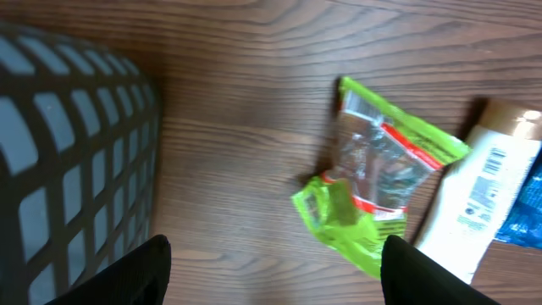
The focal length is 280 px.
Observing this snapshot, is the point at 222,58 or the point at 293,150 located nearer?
the point at 222,58

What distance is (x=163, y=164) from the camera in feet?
0.976

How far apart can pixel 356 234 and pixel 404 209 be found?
2.45 inches

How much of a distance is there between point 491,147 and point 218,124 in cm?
25.8

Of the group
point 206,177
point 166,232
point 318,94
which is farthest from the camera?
point 166,232

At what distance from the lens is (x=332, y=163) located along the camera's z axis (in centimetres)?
29.5

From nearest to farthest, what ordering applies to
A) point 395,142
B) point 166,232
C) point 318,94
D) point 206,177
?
point 395,142
point 318,94
point 206,177
point 166,232

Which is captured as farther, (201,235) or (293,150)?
(201,235)

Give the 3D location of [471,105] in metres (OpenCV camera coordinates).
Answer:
(0.200, -0.048, 0.273)

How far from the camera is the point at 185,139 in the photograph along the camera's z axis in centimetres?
28.7

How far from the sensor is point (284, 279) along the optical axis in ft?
1.145

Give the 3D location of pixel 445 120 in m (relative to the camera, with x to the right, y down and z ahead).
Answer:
(0.176, -0.034, 0.279)

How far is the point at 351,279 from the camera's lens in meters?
0.348

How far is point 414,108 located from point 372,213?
11.4 centimetres

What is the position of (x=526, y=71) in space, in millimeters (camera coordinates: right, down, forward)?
(245, -79, 262)

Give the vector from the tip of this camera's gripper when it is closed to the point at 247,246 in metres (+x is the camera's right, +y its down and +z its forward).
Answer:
(-0.029, 0.079, 0.237)

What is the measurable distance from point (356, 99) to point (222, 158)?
0.148 metres

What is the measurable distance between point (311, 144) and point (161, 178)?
16.8cm

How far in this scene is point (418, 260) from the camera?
0.073 metres

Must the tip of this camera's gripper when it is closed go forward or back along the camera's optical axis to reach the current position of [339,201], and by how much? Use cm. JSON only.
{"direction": "forward", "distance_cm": 17.1}

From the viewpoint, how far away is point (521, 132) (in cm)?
23.5

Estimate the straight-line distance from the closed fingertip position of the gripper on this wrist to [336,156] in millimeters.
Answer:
168

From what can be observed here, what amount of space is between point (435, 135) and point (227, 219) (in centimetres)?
23.6

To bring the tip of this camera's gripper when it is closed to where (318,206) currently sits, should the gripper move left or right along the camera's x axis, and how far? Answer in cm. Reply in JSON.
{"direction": "right", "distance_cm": 4.8}

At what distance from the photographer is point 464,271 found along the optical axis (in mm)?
308

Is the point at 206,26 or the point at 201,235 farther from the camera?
the point at 201,235

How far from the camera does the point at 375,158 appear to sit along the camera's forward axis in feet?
0.823
